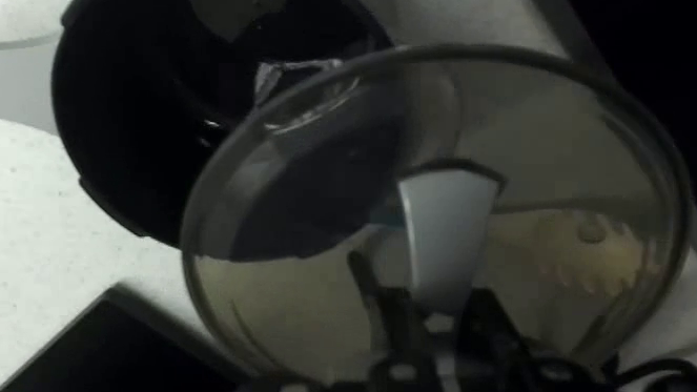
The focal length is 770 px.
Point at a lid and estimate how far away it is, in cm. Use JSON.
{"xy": [493, 111], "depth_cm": 14.9}
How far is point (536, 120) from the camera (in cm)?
15.0
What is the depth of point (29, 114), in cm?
26.0
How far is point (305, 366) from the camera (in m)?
0.19
